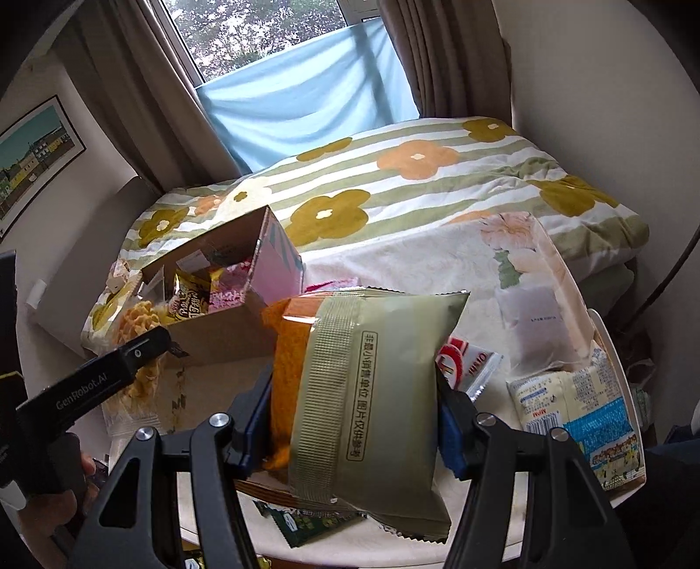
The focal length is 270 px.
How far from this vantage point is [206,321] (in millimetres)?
261

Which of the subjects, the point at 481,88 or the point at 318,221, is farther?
the point at 481,88

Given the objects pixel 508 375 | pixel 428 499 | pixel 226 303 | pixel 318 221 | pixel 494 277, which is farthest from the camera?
pixel 318 221

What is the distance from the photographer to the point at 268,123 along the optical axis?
4.051 ft

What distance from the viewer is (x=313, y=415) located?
0.079 m

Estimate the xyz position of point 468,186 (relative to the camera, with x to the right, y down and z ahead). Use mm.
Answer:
(352, -336, 695)

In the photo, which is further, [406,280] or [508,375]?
[406,280]

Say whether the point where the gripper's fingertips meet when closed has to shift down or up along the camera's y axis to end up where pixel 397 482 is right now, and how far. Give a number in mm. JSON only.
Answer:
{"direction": "down", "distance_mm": 23}

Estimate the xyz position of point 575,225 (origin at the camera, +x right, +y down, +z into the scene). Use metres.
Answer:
(0.509, -0.167, 0.431)

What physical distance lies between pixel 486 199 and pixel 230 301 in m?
0.628

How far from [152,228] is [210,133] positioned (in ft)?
2.003

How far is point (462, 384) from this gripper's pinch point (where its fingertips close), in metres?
0.132

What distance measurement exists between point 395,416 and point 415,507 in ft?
0.124

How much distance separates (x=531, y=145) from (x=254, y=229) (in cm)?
98.2

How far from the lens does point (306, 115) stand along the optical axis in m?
1.219

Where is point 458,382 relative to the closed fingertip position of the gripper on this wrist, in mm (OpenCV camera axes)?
(93, 35, 83)

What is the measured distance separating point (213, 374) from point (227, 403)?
0.185 feet

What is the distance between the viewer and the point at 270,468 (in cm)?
7.7

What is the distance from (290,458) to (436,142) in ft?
3.594

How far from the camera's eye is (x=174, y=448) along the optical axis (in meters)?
0.061

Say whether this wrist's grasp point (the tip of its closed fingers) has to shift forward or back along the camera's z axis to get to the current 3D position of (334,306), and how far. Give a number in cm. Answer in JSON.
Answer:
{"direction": "back", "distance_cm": 2.8}

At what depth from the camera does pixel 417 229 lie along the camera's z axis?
2.074 feet

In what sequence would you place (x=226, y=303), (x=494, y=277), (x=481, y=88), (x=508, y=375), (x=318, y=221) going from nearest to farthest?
(x=508, y=375) → (x=494, y=277) → (x=226, y=303) → (x=318, y=221) → (x=481, y=88)

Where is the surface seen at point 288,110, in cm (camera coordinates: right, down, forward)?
(-33.9, -104.3, 118.3)

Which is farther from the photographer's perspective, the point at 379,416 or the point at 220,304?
the point at 220,304

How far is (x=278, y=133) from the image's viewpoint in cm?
129.0

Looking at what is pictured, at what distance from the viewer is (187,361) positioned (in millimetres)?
344
